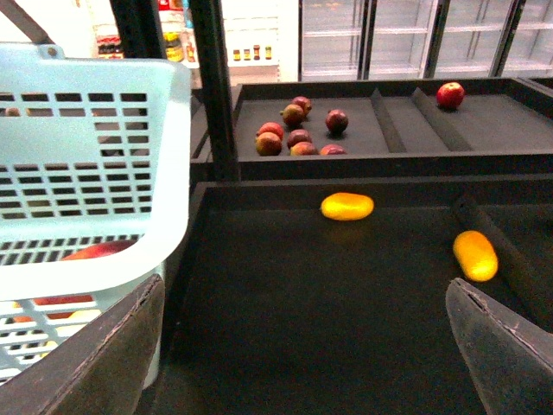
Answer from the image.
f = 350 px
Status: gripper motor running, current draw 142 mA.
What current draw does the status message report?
The status message reports a current draw of 142 mA.
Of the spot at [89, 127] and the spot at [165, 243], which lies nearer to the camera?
the spot at [165, 243]
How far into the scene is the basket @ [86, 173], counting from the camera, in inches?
The depth is 15.4 inches.
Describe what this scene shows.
A gripper's view shows a black display bin with a couple of yellow-orange oval items in it, and a pale slotted basket holding red and yellow items on the left. Behind it, more dark bins hold reddish round fruit, and there are shelves in the background, so it looks like a grocery display.
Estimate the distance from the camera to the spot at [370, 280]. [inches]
Close to 25.5 inches.
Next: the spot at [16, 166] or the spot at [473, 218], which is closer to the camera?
The spot at [16, 166].
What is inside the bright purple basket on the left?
The basket on the left is pale mint or white rather than purple, and it has some red and yellow items inside.
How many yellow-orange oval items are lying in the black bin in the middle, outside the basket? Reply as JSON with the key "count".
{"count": 2}
